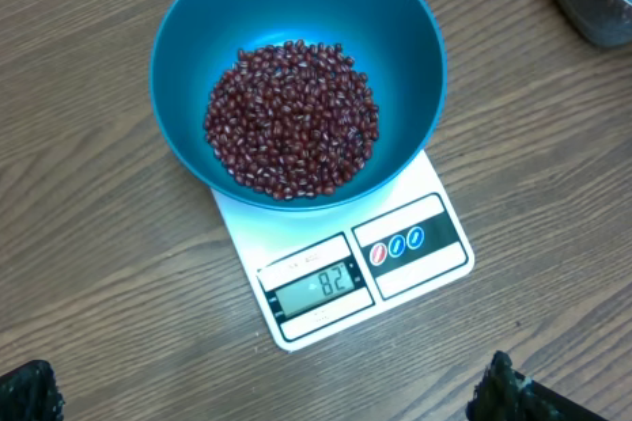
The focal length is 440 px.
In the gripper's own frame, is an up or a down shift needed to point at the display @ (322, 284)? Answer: Down
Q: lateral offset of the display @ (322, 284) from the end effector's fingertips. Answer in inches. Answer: 1.3 inches right
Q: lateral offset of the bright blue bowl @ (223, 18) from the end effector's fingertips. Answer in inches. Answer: 1.3 inches left
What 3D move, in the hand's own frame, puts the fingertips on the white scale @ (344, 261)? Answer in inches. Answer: 1.9 inches right / 3.3 inches down / 7.8 inches forward
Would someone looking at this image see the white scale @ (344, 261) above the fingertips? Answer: Yes
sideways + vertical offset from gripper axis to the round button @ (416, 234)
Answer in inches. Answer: 4.0 inches right / 2.7 inches down
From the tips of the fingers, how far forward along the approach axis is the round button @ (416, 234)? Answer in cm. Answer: About 20.9 centimeters
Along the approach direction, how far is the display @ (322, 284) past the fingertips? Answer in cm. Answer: About 19.0 centimeters
